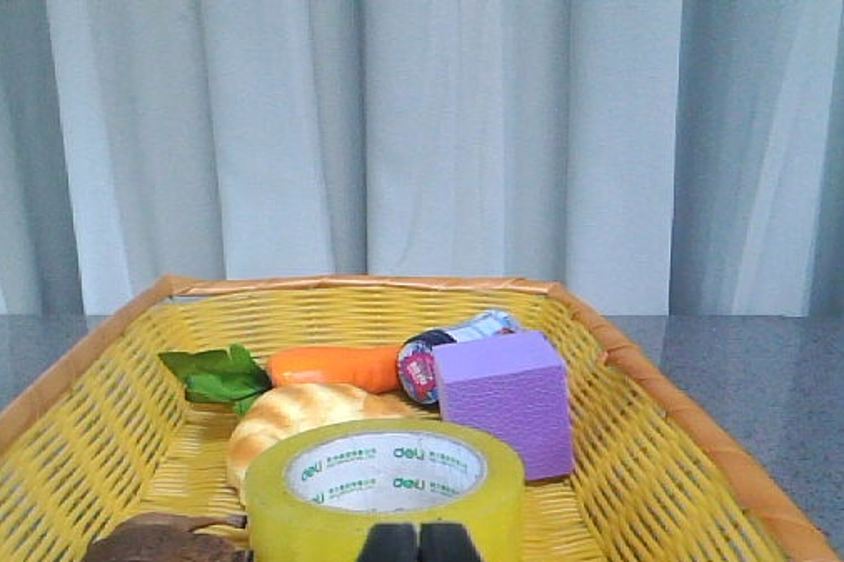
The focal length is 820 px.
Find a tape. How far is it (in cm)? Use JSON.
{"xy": [386, 494], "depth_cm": 36.8}
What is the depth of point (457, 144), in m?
0.689
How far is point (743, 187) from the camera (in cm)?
69.9
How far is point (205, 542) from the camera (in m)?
0.304
